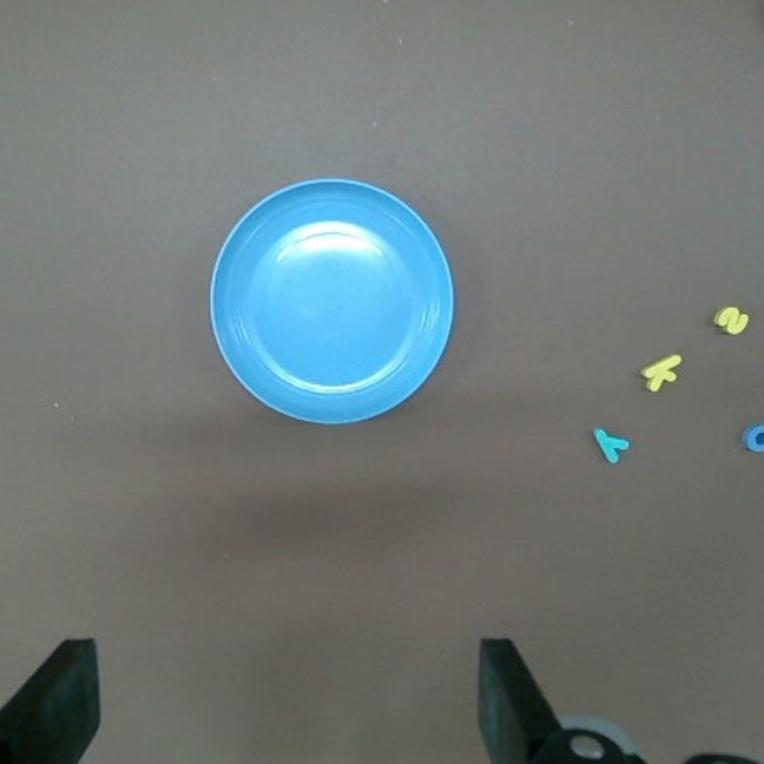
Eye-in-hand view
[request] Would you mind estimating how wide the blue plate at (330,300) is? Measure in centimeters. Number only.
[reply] 20
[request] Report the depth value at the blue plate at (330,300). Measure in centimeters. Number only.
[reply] 54
